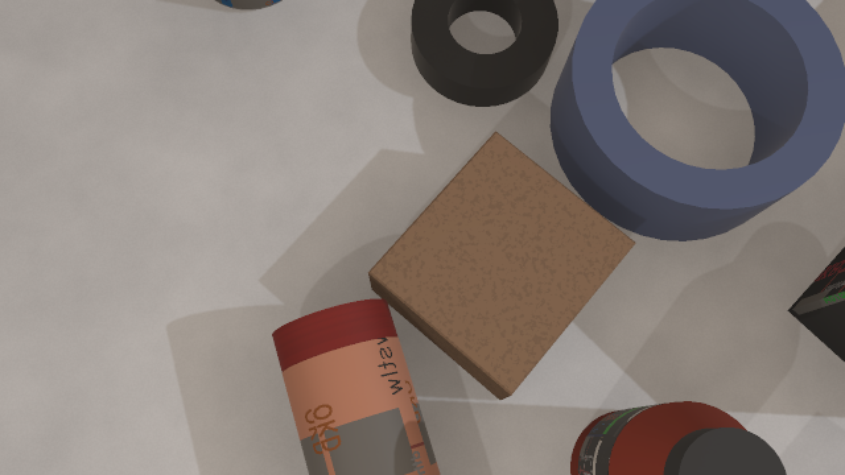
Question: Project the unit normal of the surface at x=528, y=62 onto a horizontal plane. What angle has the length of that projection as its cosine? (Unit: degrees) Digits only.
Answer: 90

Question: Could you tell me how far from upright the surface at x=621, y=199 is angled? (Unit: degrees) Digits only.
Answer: 0

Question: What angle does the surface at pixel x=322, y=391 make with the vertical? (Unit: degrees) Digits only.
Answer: 68

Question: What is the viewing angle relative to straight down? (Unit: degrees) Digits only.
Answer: 15

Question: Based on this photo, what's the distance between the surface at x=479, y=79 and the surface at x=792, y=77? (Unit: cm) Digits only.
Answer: 12.5

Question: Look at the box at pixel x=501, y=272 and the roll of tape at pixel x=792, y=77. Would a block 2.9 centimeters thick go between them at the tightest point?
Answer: No

